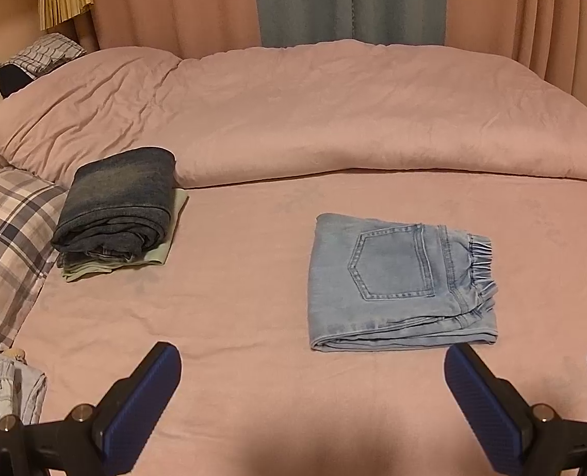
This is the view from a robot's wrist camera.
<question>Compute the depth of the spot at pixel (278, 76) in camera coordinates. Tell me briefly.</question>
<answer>33.9 inches, roughly.</answer>
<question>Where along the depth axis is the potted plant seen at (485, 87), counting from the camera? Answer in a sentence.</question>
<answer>I can't see the potted plant here.</answer>
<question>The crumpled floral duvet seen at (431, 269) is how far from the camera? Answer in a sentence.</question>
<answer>I can't answer that: there isn't a crumpled floral duvet in the photo.</answer>
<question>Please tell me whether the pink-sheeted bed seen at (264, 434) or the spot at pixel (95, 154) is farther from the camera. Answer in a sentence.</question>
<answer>The spot at pixel (95, 154) sits farther back.</answer>
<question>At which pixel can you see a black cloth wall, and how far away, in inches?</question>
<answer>This image doesn't seem to have a black cloth wall in it.</answer>
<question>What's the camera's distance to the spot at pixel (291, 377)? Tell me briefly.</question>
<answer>12.8 inches or so.</answer>
